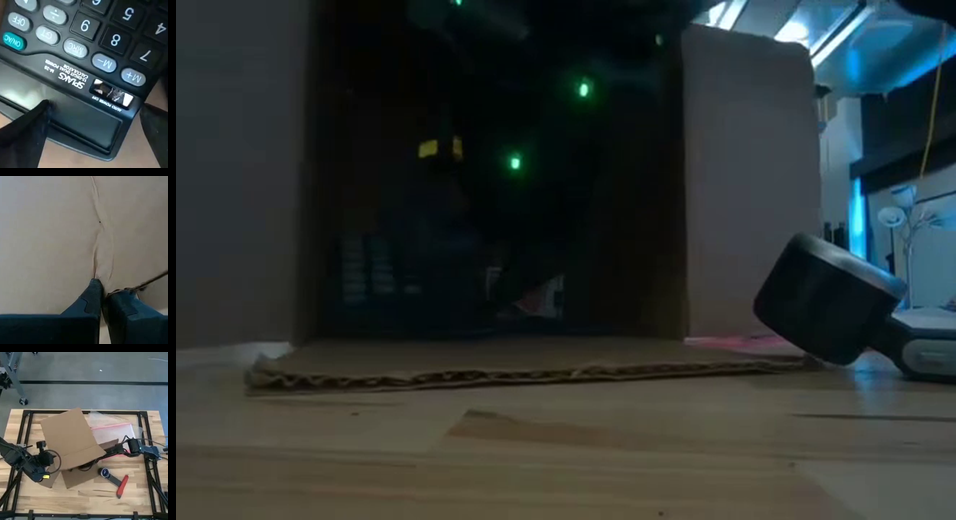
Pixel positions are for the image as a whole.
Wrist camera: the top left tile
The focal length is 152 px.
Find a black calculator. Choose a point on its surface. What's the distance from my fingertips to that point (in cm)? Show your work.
Where the fingertips would meet: pixel (99, 110), depth ≈ 10.9 cm
Black calculator: pixel (74, 51), depth ≈ 9.8 cm
Ahead = object depth − fingertip depth = 9.8 − 10.9 = -1.1 cm
Right of the fingertips ≈ -1.7 cm
Down from the fingertips ≈ -4.0 cm
Straight-line distance = √(ahead² + right² + down²) = √((-1.1)² + (-1.7)² + (-4.0)²) = 4.5 cm
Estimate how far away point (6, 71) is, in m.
0.11
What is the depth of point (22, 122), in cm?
7.1
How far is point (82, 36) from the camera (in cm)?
9.5
